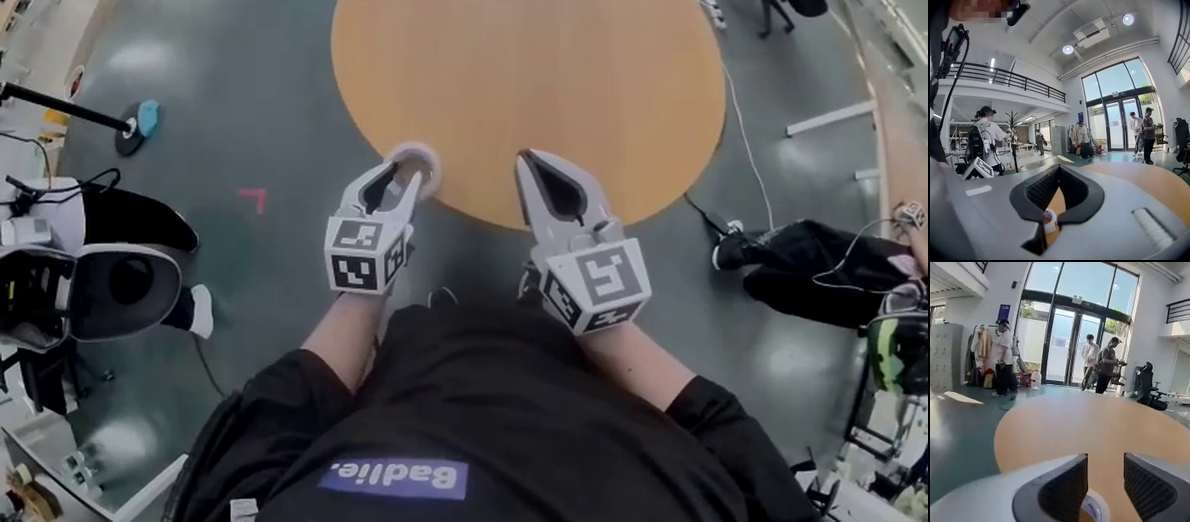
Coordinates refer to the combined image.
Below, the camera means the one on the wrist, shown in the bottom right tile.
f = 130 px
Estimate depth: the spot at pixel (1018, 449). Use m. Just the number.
0.41
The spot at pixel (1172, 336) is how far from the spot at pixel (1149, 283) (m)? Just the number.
1.96
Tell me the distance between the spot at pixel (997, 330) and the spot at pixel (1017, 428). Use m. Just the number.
3.42
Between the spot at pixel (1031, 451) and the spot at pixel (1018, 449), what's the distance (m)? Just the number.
0.04
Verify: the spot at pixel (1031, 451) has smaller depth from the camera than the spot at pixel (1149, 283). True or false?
true
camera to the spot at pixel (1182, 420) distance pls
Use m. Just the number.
2.28
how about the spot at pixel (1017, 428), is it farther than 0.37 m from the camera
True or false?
true
